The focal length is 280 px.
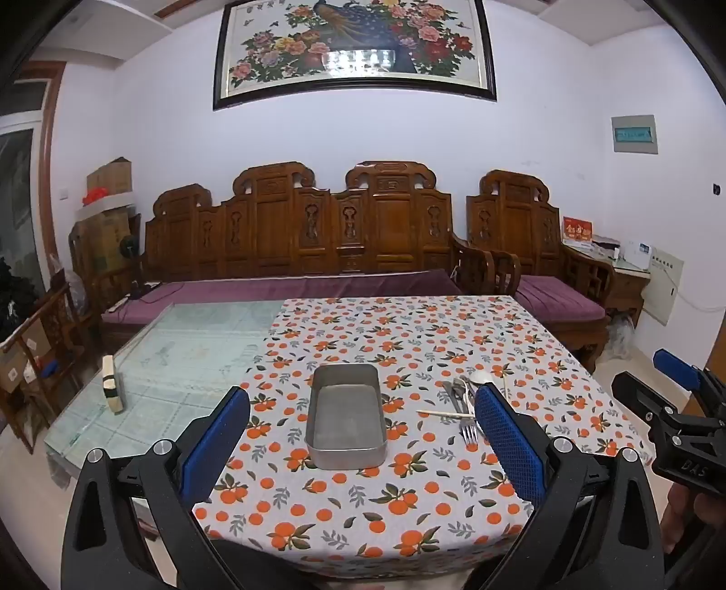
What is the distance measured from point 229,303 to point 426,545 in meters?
0.97

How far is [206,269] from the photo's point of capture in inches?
62.69

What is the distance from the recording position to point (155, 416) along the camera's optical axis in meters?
0.44

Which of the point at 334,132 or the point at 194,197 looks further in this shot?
the point at 194,197

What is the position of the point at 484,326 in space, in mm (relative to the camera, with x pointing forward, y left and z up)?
(772, -363, -51)

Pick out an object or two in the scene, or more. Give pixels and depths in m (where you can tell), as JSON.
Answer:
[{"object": "tablecloth", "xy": [409, 336], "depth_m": 0.735}, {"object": "empty grey metal tray", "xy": [347, 370], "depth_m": 0.545}, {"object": "small pale bottle", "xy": [111, 386]}, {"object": "carved wooden bench", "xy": [300, 227], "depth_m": 1.546}]

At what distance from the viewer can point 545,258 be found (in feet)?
4.98

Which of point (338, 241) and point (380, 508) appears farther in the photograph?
point (338, 241)

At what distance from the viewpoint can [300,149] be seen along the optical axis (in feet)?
4.71

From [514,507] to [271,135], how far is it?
1910mm

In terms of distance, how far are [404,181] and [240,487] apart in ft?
5.20

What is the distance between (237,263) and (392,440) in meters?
1.50

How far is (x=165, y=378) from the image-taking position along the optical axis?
1.839 feet

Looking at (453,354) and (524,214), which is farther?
(524,214)

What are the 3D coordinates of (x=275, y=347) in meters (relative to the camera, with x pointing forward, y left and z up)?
(0.696, 0.226, -0.100)

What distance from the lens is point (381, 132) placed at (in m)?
1.39

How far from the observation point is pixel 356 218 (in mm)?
1534

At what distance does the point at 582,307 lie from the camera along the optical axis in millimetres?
1056
